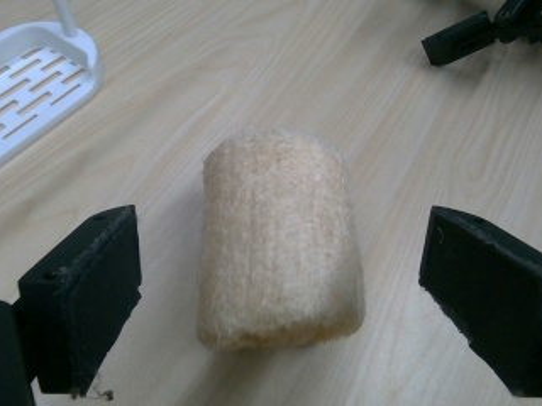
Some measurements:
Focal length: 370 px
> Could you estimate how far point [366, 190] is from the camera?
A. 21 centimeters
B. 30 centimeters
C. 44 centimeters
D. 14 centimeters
A
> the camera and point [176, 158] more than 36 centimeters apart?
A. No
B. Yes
A
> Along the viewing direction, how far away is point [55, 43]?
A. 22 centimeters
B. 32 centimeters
A
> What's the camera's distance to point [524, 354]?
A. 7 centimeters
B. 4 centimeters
A
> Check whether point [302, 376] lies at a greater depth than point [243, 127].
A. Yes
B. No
B
